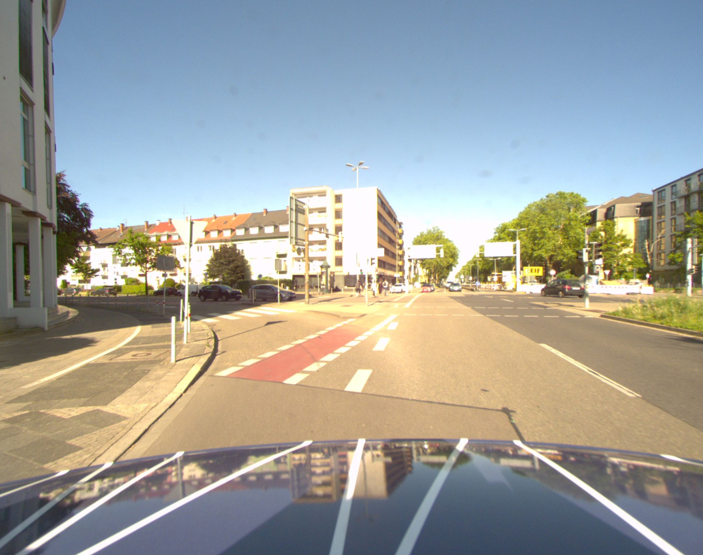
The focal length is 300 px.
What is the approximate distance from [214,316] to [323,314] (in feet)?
20.9

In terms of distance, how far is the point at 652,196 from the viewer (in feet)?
192

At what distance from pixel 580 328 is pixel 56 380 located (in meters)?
13.1

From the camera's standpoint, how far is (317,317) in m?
13.9

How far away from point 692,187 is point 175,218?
3835 inches

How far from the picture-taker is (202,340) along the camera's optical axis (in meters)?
8.71

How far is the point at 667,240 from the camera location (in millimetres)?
50793

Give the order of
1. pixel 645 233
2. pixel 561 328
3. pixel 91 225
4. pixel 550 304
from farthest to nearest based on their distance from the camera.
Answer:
pixel 645 233, pixel 91 225, pixel 550 304, pixel 561 328

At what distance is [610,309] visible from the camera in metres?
15.4

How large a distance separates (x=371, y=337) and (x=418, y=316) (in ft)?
18.3

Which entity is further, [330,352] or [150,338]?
[150,338]

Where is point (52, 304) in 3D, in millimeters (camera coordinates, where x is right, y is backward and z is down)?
(-12903, -13512, 1183)

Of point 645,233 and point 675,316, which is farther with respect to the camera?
point 645,233

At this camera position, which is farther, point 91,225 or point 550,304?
point 91,225

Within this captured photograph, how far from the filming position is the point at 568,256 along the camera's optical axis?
194 ft

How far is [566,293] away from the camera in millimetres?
23861

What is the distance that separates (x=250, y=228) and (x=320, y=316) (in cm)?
5052

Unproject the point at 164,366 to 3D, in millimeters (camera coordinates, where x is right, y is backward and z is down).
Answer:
(-3656, -6015, 1747)

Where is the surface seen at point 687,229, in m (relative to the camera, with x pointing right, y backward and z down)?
(52.78, -45.88, -7.49)

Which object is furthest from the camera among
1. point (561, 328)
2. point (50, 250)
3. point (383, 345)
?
point (50, 250)

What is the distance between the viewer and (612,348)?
6.73 meters

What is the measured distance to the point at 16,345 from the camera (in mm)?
8253

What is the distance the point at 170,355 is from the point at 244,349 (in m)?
1.71
